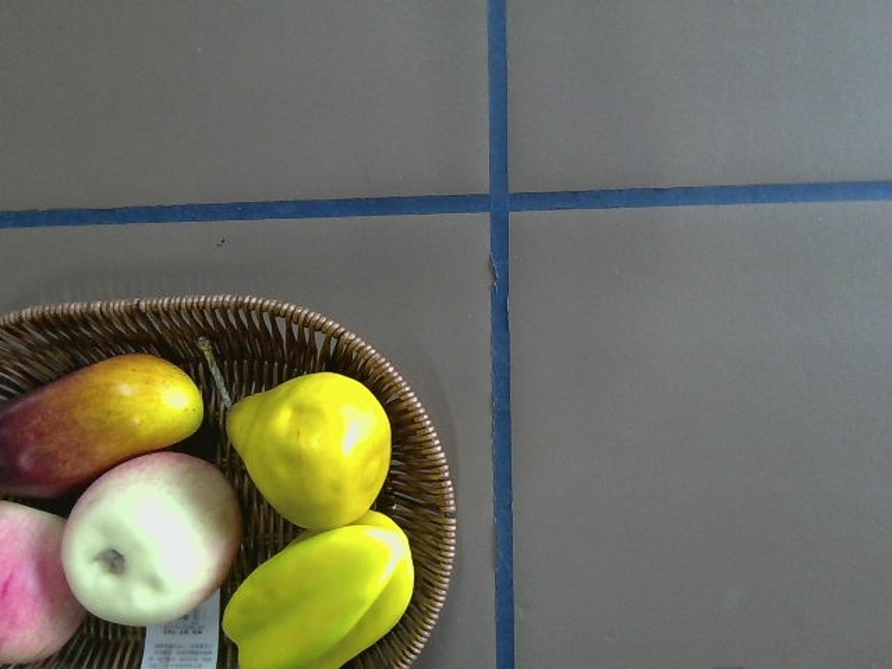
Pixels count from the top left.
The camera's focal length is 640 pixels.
For my lab report, what is the width of the yellow-green fruit at (311, 438) (centimetres)?
Answer: I'd say 6.7 centimeters.
What's the depth of the yellow-green fruit at (311, 438) in this frame (centimetres)?
Answer: Somewhere near 28.5 centimeters.
